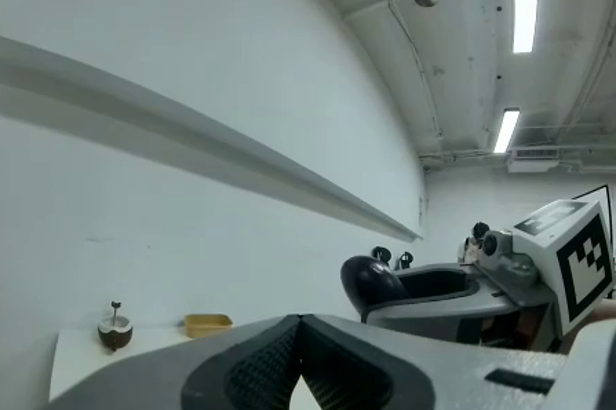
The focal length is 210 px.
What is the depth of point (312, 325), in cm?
9.1
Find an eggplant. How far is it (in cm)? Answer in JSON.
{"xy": [371, 277], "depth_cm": 14.2}
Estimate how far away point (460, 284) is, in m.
0.149
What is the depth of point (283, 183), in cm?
110.3
